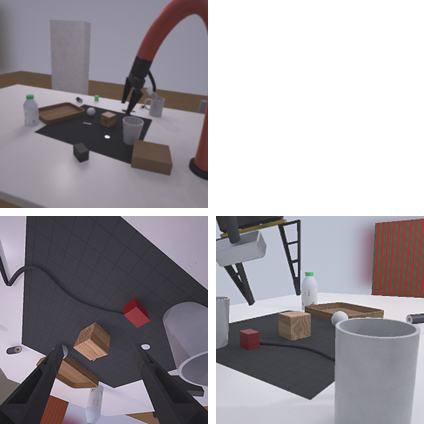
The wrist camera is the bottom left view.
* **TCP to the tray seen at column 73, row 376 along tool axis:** 164 mm
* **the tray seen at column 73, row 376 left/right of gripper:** Left
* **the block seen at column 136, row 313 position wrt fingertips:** 56 mm right, 28 mm up, 44 mm forward
